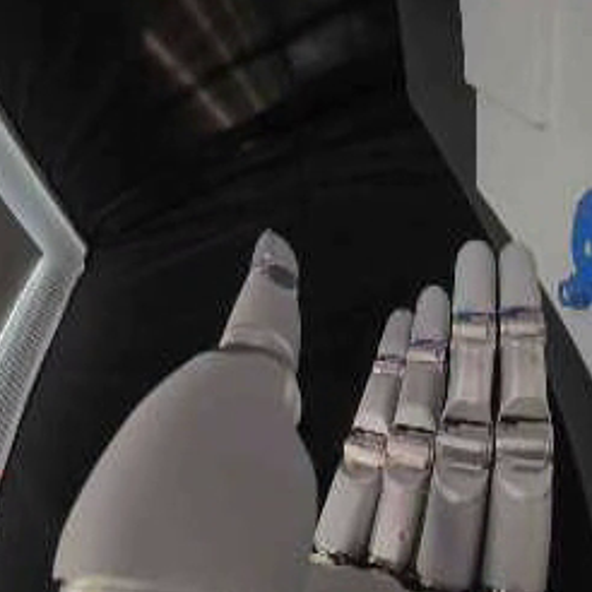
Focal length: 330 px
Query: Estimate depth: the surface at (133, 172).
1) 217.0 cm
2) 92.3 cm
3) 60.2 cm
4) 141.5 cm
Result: 4)
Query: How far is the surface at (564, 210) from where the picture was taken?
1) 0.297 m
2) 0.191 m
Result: 2)
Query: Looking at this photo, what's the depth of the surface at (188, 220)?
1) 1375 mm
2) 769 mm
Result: 1)
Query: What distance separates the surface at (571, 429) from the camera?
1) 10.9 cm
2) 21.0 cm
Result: 2)
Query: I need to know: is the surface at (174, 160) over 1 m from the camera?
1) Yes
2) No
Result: 1)
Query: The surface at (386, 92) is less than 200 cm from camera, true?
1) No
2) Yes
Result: 2)
